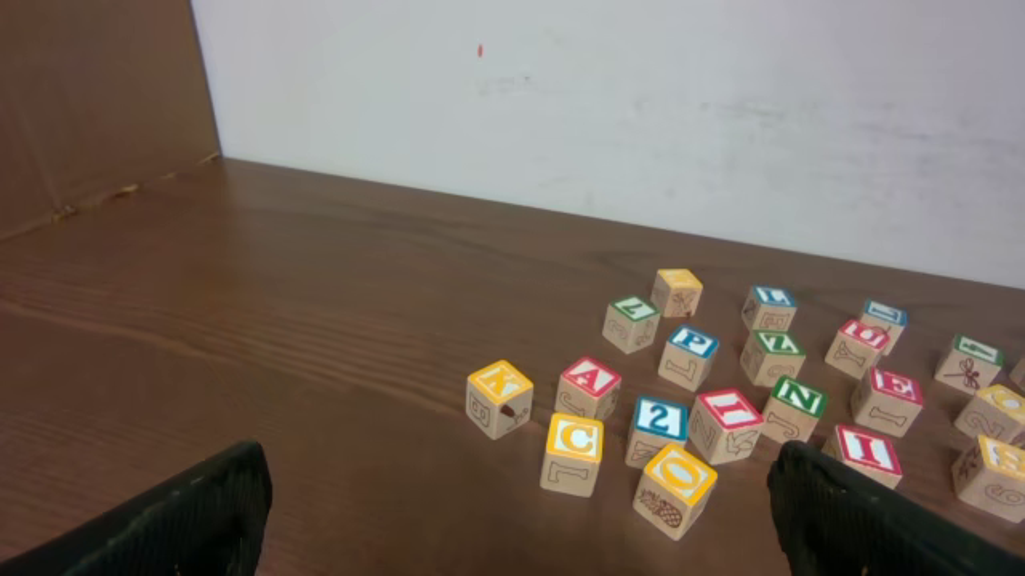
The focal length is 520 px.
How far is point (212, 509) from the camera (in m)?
0.08
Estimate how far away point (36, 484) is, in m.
0.26
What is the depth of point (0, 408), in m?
0.30
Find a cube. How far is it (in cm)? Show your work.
Location: (591, 384)
Edge pixels: (559, 382), (618, 393)
Size in pixels = √((618 - 559)² + (393 - 382)²) = 60 px
Physical size ≈ 3.7 cm
Distance from the camera = focal length × physical size / size in pixels = 520 × 3.7 / 60 = 32.1 cm
